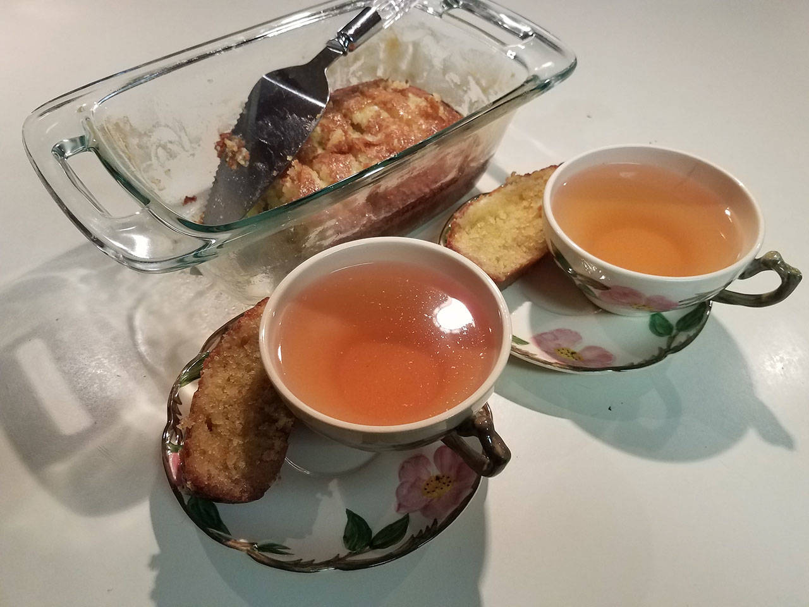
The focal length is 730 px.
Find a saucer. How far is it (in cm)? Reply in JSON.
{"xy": [326, 496], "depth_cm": 29.8}
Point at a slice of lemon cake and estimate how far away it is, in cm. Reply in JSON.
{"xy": [503, 227], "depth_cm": 39.2}
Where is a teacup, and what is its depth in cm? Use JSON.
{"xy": [655, 286], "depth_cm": 32.8}
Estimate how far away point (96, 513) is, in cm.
30.6
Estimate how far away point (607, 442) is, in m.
0.338
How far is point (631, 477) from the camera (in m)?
0.328
